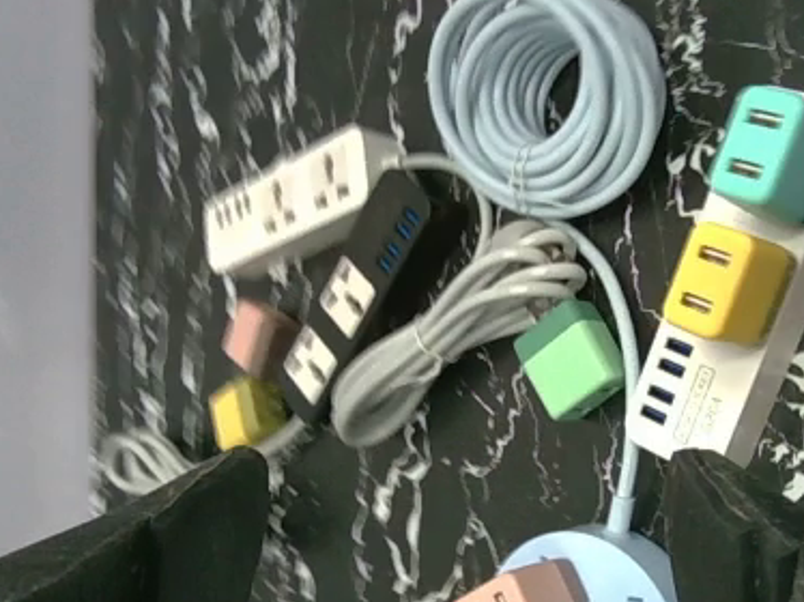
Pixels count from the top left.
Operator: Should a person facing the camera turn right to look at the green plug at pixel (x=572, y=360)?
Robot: No
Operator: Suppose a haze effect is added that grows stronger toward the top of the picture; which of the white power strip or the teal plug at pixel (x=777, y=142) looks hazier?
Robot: The teal plug
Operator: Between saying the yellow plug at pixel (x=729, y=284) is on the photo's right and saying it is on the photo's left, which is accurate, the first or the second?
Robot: The first
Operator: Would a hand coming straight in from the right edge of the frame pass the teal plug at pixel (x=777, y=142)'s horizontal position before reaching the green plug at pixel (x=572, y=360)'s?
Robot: Yes
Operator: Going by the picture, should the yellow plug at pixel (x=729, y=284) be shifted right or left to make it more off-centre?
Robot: Right
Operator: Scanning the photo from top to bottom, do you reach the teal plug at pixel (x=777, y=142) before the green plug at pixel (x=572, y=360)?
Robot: Yes
